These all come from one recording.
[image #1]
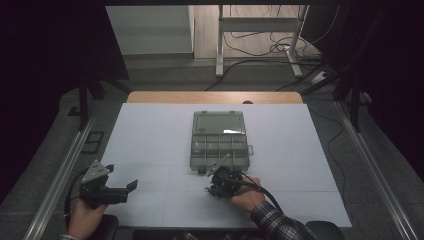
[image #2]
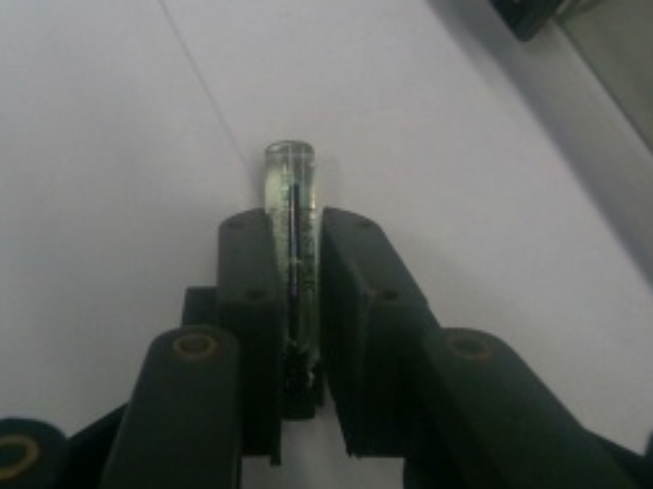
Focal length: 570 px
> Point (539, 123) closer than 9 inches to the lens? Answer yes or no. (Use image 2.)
yes
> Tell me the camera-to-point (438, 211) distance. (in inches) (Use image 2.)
Its depth is about 4.6 inches.
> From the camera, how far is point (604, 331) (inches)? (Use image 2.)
The depth is 4.5 inches.
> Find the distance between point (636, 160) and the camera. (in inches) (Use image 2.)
Its depth is about 4.7 inches.
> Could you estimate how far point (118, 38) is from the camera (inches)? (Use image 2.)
The camera is 4.8 inches from point (118, 38).
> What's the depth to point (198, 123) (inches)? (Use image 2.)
The depth is 4.7 inches.
